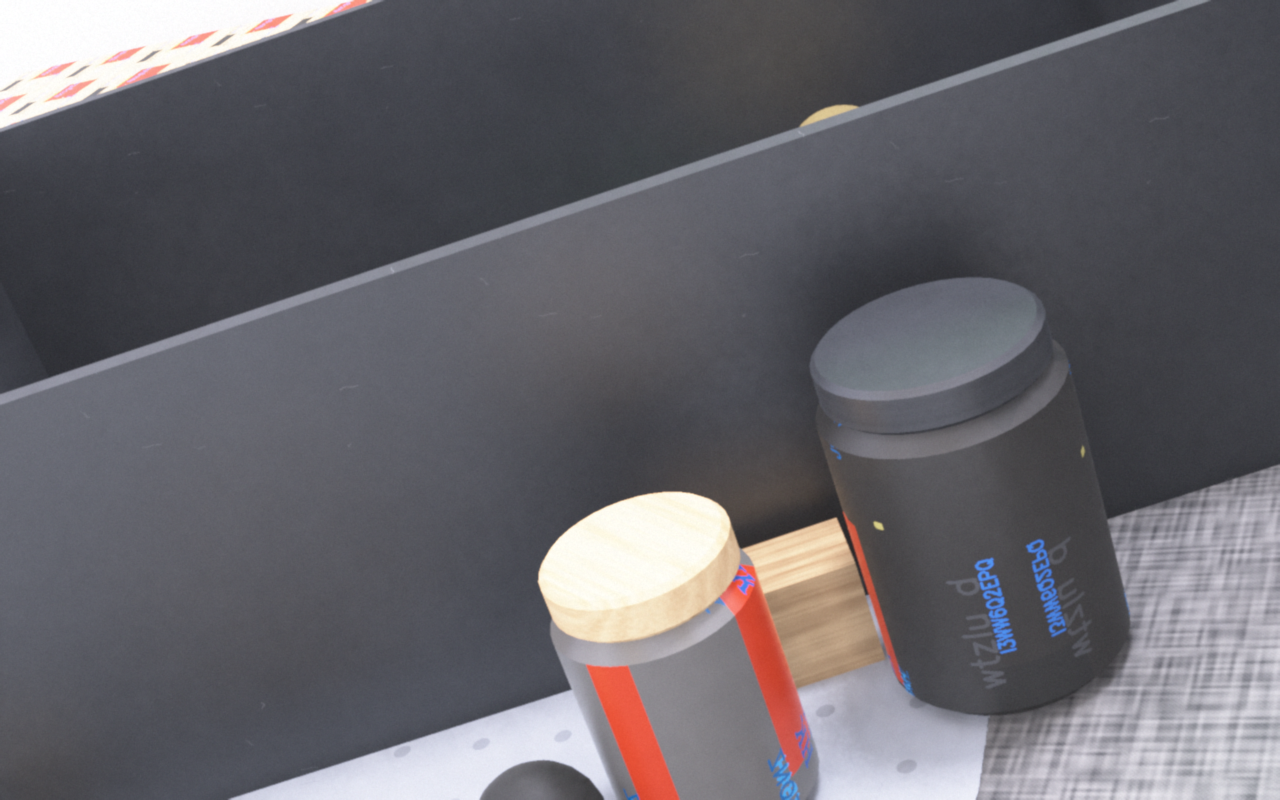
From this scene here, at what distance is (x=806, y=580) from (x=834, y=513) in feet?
0.146

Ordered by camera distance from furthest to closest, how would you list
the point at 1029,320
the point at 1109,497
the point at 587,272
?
1. the point at 1109,497
2. the point at 587,272
3. the point at 1029,320

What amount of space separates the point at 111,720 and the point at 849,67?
0.524 m

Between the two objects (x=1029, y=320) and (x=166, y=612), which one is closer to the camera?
(x=1029, y=320)

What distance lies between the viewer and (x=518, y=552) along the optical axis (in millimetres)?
667

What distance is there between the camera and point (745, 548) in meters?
0.662

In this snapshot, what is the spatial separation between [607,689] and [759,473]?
127 millimetres

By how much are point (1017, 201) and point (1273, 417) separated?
126mm

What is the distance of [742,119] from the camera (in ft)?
3.331

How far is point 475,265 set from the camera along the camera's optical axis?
0.621 metres

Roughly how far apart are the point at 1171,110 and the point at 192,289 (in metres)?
0.578

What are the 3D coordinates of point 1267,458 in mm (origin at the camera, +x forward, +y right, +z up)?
(676, 218, -20)

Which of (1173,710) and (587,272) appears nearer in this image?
(1173,710)

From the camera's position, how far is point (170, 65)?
6.116m

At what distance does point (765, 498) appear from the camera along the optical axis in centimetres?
66.6

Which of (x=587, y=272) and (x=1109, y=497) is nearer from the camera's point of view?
(x=587, y=272)

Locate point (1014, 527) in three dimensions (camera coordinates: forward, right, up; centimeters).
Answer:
(56.7, 10.9, -3.7)

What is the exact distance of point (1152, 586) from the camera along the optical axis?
639 millimetres

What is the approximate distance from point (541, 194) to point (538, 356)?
39.9cm

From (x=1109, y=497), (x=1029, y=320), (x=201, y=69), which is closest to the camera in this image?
(x=1029, y=320)

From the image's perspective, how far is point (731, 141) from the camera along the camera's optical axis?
102.0 centimetres

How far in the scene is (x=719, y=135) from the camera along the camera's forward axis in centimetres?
101.8

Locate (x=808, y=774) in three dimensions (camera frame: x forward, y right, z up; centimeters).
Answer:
(59.1, 5.1, -11.4)
